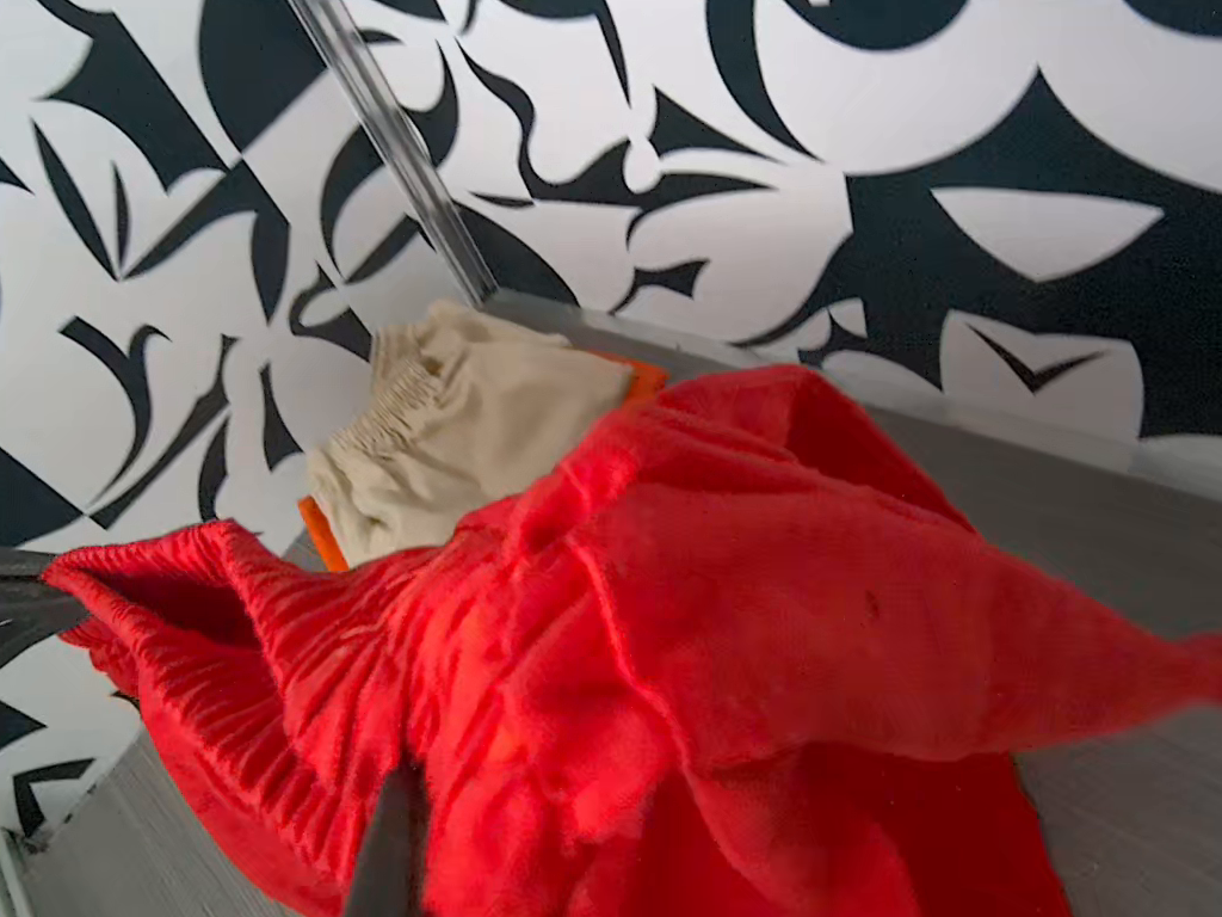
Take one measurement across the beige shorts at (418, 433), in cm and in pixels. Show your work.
Physical size ≈ 27.1 cm
Opposite edges: (315, 502), (561, 338)
Size in pixels = √((561 − 315)² + (502 − 338)²) = 296 px
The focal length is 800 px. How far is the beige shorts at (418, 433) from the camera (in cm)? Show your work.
Distance from the camera = focal length × physical size / size in pixels = 800 × 27.1 / 296 = 73.2 cm
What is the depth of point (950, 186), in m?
0.492
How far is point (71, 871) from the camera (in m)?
0.708
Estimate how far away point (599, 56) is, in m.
0.611
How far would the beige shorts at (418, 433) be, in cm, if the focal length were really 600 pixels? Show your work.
Distance from the camera = focal length × physical size / size in pixels = 600 × 27.1 / 296 = 54.9 cm
